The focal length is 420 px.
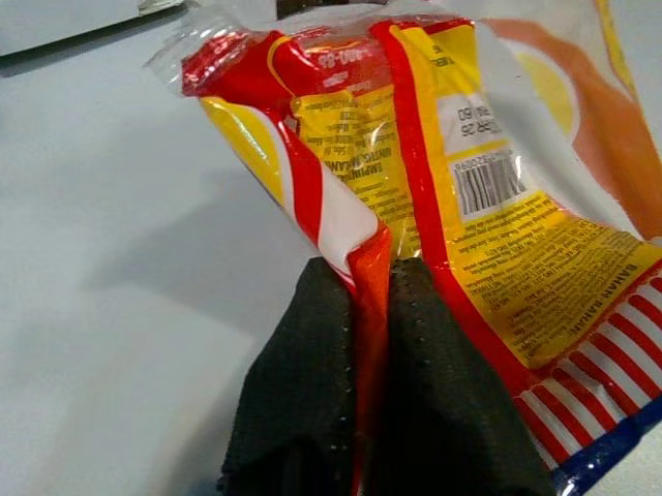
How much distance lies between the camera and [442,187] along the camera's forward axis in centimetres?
11.5

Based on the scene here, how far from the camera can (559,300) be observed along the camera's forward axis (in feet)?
0.33

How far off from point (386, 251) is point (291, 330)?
26 millimetres

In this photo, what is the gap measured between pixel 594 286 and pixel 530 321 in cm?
1.7

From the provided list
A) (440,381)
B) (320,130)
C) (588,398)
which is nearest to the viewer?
(440,381)

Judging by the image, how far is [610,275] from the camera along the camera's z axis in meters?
0.10

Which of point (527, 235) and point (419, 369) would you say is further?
point (527, 235)

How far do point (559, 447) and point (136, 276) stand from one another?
0.12 m

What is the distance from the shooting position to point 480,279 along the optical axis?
0.362 feet

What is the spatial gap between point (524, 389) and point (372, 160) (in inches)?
2.60

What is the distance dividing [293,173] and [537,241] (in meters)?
0.07

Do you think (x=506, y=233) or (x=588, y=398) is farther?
(x=506, y=233)

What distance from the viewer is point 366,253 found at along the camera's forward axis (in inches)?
3.12

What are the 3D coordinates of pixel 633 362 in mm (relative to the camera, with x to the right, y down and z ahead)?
(59, 23, 81)

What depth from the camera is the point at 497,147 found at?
0.12m

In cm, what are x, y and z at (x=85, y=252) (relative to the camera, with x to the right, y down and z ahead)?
(-8.0, 0.3, 13.5)

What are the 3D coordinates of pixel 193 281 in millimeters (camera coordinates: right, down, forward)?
(-42, 12, 128)

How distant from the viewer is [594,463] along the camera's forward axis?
73 mm

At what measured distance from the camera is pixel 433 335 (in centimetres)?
6.4

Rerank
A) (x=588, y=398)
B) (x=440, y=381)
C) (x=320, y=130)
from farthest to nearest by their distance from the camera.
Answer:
(x=320, y=130) > (x=588, y=398) > (x=440, y=381)

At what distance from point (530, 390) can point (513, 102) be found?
93 millimetres

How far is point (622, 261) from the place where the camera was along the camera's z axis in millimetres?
100

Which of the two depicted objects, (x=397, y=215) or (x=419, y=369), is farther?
(x=397, y=215)
